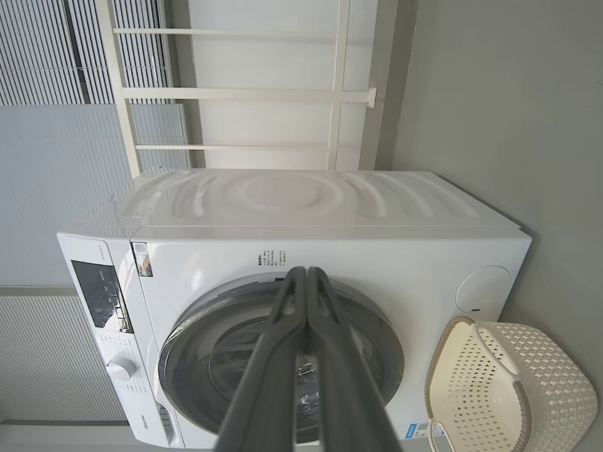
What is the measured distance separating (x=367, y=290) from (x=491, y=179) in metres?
0.37

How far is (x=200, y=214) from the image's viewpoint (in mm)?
546

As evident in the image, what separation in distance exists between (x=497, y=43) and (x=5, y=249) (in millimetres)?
2015

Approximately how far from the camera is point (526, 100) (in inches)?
21.28

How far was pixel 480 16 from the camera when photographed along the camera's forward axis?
0.66 meters

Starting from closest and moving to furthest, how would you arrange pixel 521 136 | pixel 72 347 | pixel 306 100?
pixel 521 136
pixel 306 100
pixel 72 347

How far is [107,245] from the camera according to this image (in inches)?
18.75

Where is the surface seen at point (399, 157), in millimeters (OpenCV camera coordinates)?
(354, -244, 1110)

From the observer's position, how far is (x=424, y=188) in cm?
68.7

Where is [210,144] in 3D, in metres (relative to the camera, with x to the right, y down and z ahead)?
(-0.350, -0.317, 1.188)

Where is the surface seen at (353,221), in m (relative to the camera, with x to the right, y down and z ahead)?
(0.089, -0.008, 0.530)

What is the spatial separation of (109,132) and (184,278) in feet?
3.37

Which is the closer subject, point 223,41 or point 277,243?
point 277,243

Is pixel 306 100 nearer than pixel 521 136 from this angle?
No

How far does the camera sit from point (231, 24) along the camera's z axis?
1.05 metres

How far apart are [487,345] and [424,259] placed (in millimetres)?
151

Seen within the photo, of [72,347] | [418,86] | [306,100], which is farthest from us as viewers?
[72,347]

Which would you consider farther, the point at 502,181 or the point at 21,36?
the point at 21,36

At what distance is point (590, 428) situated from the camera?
1.371ft

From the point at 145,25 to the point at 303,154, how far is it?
0.72m

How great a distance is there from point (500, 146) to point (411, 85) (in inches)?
19.96

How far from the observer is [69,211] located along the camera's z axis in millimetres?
1326

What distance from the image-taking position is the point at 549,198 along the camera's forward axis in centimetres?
49.5
